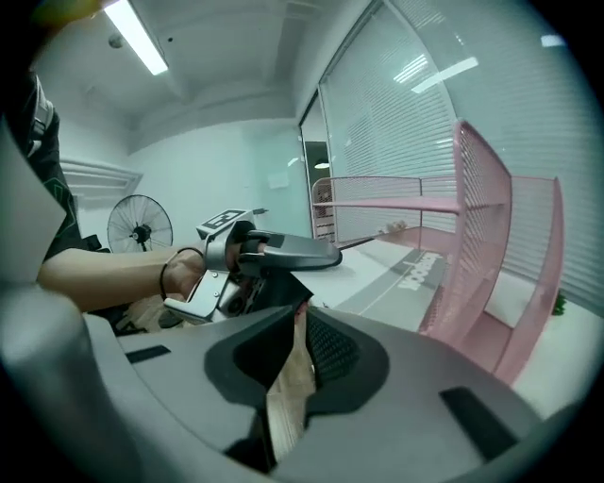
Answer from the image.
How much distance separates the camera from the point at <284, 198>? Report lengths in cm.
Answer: 210 centimetres
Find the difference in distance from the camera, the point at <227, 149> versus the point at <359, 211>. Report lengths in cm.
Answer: 69 centimetres
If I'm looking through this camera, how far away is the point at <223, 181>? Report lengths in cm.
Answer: 184 centimetres
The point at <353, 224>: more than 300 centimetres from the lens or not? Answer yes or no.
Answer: No
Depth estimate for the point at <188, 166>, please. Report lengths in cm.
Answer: 165 centimetres
